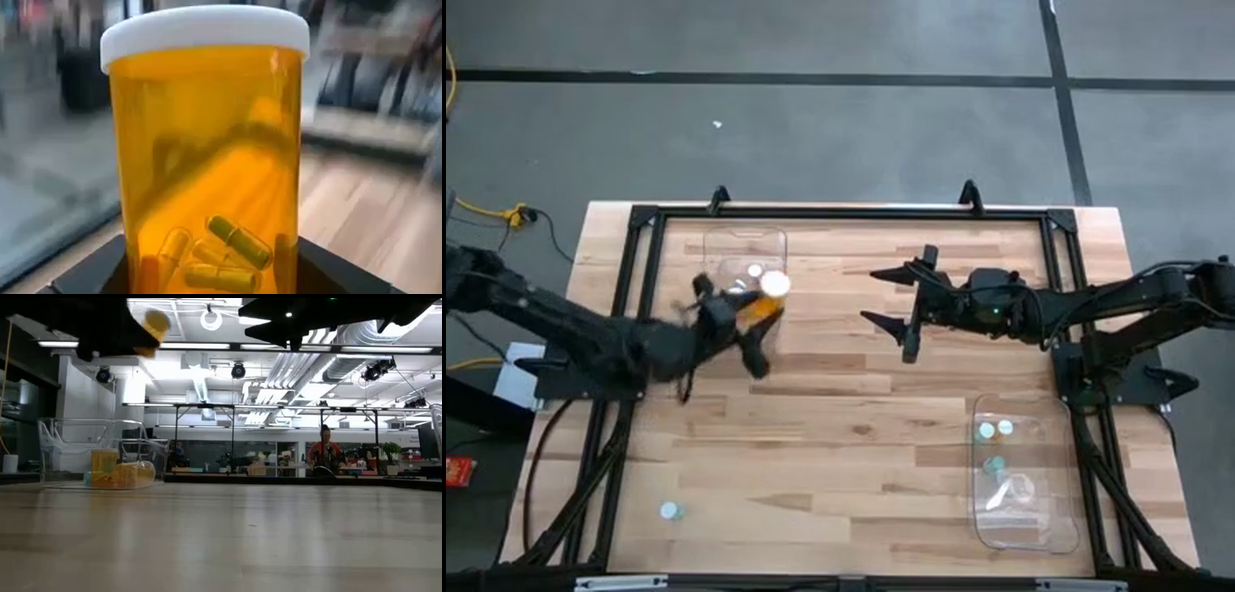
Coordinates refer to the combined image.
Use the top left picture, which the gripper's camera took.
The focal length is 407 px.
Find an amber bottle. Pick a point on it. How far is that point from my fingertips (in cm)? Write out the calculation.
Where the fingertips would meet: pixel (213, 255), depth ≈ 11.0 cm
Amber bottle: pixel (209, 181), depth ≈ 8.5 cm
Ahead = object depth - fingertip depth = 8.5 - 11.0 = -2.5 cm
Right of the fingertips ≈ -0.3 cm
Down from the fingertips ≈ -2.0 cm
Total distance = sqrt(ahead^2 + right^2 + down^2) = sqrt((-2.5)^2 + (-0.3)^2 + (-2.0)^2) = 3.2 cm
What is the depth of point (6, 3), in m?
3.486
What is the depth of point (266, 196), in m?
0.087
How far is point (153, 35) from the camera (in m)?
0.081
